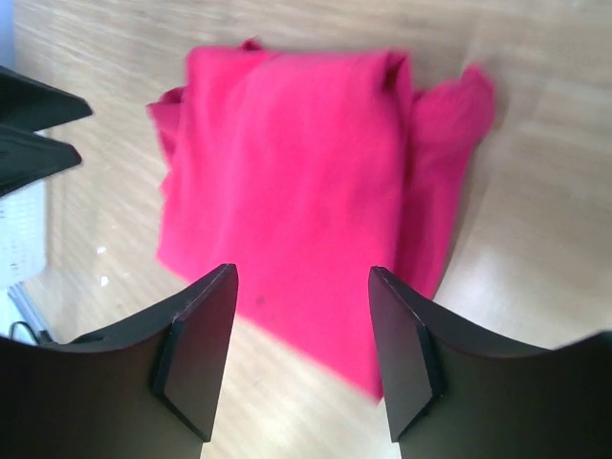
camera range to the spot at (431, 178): 17cm
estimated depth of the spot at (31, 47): 54cm
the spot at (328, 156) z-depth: 19cm
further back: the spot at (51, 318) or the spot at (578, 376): The spot at (51, 318)
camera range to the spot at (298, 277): 22cm
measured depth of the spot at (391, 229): 18cm
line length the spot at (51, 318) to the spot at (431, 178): 74cm
